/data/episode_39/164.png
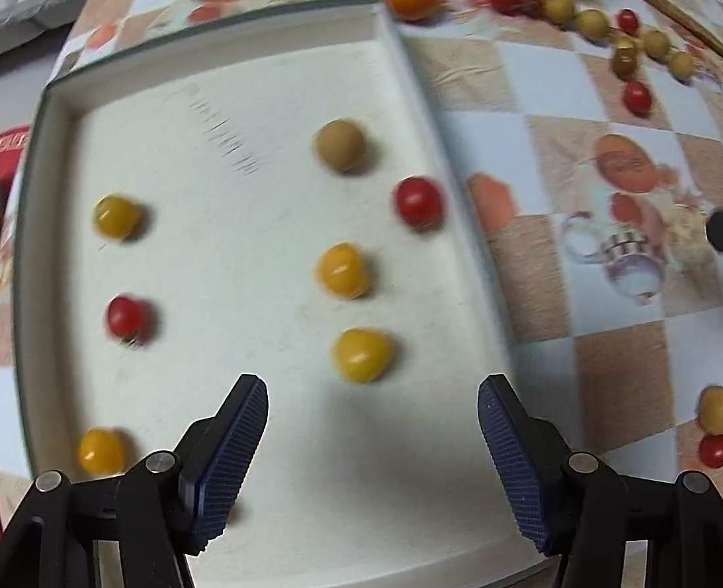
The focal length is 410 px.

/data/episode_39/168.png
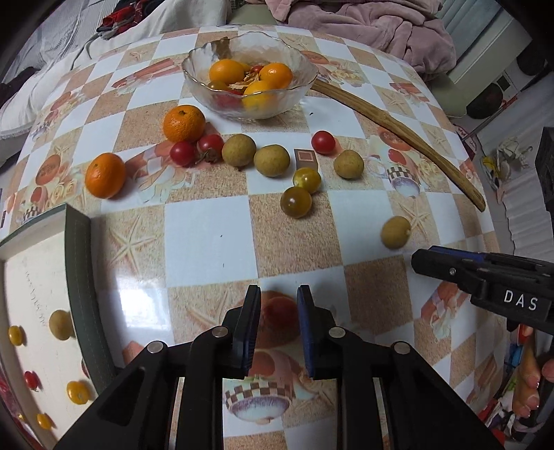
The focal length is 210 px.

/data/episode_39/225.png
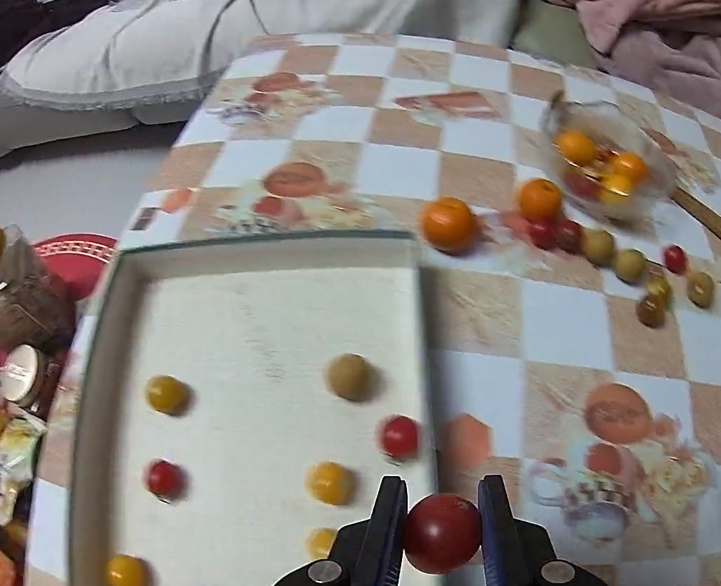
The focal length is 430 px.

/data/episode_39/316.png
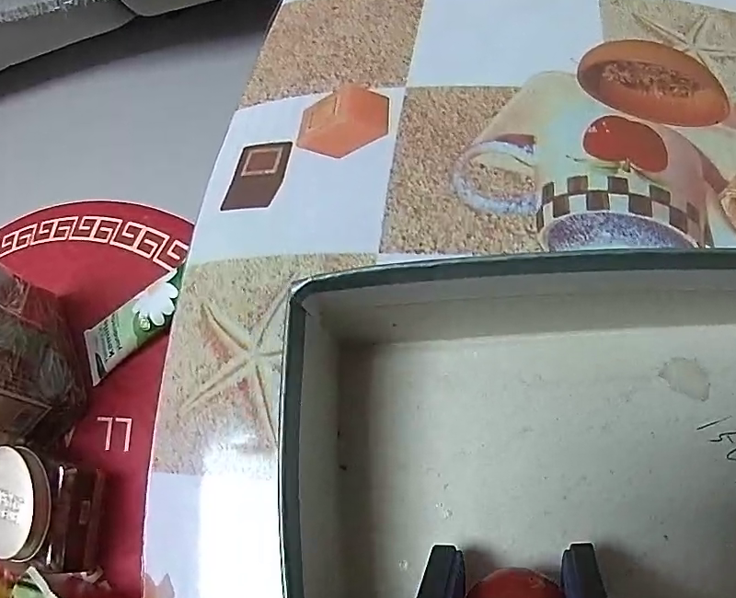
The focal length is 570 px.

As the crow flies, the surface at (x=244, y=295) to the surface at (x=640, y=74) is 15 cm.
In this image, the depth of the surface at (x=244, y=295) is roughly 16 cm.
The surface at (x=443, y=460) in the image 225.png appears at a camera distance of 23 cm.
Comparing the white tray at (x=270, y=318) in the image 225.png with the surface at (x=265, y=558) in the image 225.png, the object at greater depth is the white tray at (x=270, y=318) in the image 225.png.
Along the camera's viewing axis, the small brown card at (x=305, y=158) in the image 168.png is 18 cm out.
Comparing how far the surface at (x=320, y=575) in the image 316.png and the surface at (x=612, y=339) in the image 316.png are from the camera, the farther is the surface at (x=612, y=339) in the image 316.png.
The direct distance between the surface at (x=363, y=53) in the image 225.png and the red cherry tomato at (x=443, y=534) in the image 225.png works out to 50 cm.
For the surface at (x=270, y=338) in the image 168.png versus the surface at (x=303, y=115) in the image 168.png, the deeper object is the surface at (x=303, y=115) in the image 168.png.
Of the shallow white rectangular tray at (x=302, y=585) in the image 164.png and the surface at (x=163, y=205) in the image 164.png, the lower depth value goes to the shallow white rectangular tray at (x=302, y=585) in the image 164.png.
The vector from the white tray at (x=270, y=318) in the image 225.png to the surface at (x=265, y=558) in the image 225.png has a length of 15 cm.
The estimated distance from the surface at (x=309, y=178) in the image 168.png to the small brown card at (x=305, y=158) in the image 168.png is 4 cm.
